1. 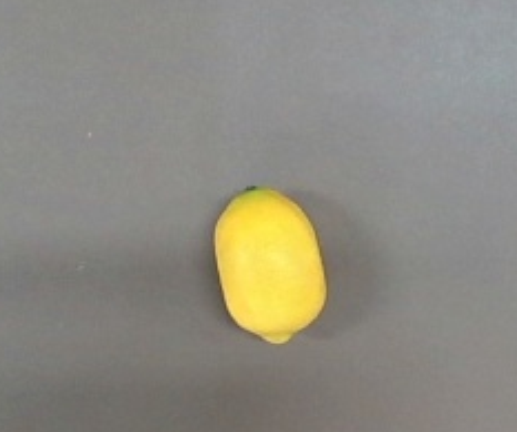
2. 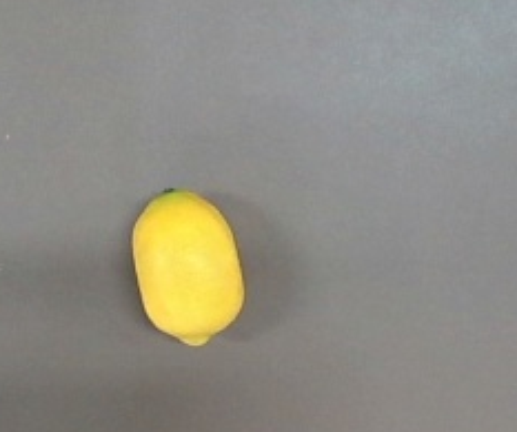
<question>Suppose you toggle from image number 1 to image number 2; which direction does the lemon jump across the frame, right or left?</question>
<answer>left</answer>
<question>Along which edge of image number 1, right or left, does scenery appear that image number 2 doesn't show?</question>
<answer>left</answer>
